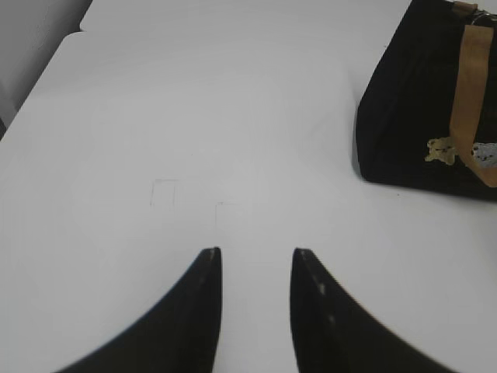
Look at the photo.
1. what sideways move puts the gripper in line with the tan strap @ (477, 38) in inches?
right by 6.9
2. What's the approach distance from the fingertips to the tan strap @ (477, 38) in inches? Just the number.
8.8
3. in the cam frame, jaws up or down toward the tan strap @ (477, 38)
up
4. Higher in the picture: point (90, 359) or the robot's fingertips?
the robot's fingertips
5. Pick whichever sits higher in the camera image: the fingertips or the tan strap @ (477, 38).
the tan strap @ (477, 38)
